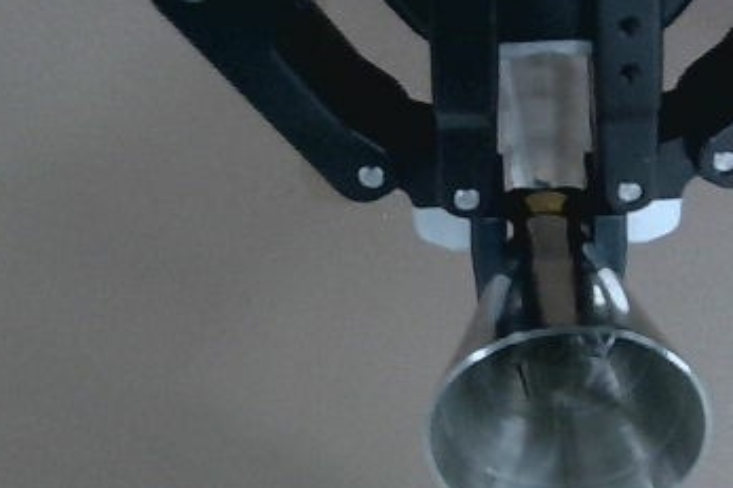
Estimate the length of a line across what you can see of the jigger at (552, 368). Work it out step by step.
Real span ≈ 4.3 cm
Edge pixels: (468, 333), (703, 433)
Apparent span = √((703 − 468)² + (433 − 333)²) = 255 px
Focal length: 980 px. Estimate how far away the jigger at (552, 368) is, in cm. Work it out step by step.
Depth = focal length × real span / apparent span = 980 × 4.3 / 255 = 16.5 cm
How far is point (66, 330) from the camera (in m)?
0.432
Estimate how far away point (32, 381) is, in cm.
44.0
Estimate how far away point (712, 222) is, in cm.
41.2
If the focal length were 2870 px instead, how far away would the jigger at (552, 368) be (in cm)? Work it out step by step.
Depth = focal length × real span / apparent span = 2870 × 4.3 / 255 = 48.4 cm
